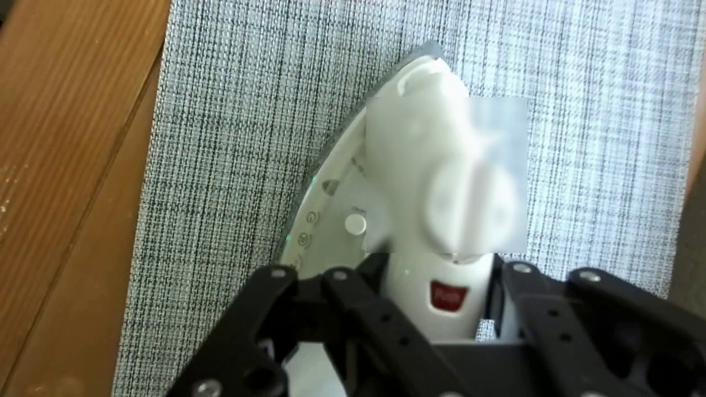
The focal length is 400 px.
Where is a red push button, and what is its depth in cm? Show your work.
Pixel: (448, 296)
Opposite edges: (430, 293), (463, 300)
Size in the image = √((463 − 430)² + (300 − 293)²) = 34 px
True size ≈ 1.1 cm
Depth = focal length × true size / size in the image = 400 × 1.1 / 34 = 12.9 cm
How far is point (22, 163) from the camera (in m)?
0.218
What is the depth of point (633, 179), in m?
0.268
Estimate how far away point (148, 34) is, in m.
0.226
